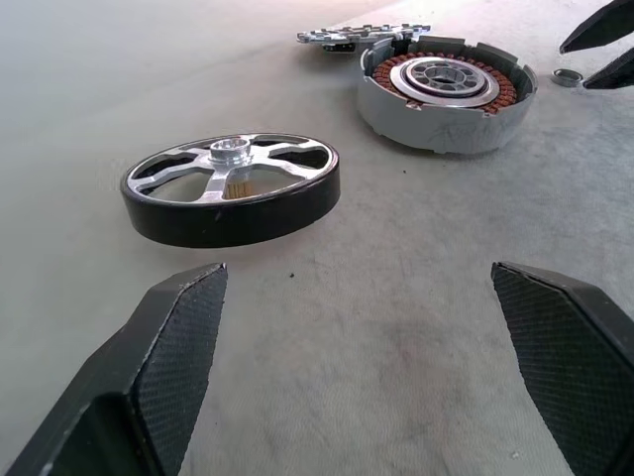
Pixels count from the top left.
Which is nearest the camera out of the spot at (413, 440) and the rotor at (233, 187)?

the spot at (413, 440)

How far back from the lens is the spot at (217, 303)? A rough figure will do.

10 centimeters

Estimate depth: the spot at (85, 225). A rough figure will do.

16 centimeters

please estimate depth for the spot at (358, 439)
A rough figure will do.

11 centimeters

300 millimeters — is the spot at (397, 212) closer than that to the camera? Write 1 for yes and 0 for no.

1

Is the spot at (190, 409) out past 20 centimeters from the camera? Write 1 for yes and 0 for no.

0

